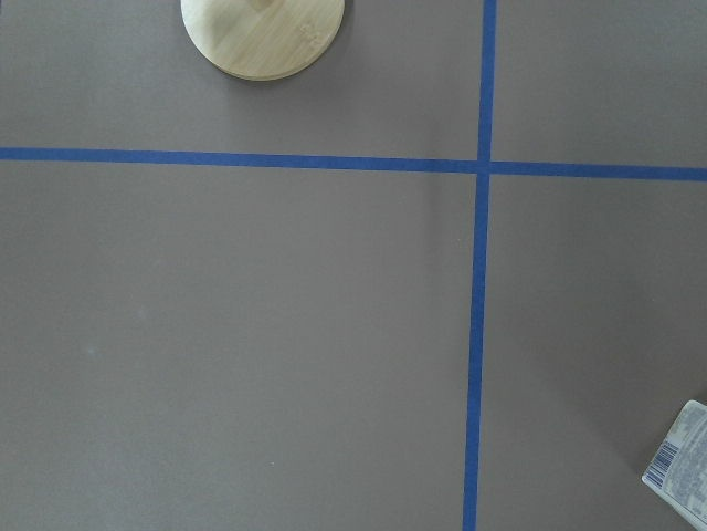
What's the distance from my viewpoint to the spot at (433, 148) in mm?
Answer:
362 mm
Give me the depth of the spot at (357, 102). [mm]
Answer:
365 mm
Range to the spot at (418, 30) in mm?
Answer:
363 mm
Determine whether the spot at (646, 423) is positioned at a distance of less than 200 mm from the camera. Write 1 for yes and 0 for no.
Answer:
0
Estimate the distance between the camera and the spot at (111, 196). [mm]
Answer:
376 mm
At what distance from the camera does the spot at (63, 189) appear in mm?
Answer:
378 mm
